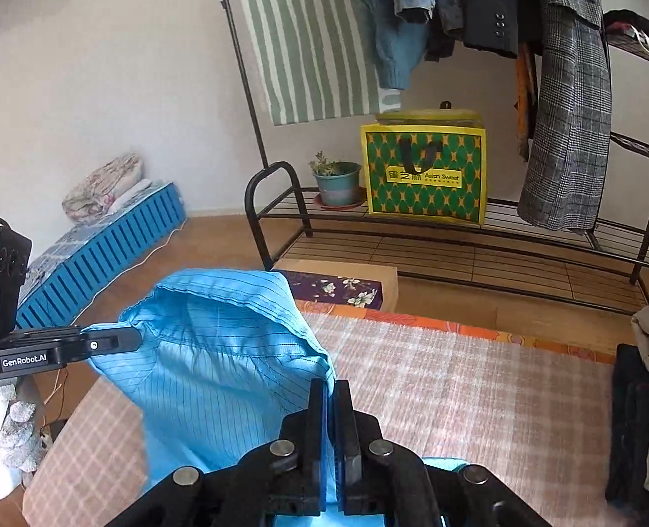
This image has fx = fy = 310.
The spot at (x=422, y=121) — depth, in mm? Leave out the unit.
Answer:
707
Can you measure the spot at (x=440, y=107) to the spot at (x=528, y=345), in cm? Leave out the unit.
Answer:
69.4
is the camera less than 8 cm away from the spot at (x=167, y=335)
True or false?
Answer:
false
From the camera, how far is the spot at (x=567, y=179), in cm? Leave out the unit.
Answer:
47.1
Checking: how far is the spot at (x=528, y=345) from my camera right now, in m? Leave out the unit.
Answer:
0.327
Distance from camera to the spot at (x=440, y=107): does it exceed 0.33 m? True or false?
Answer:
true
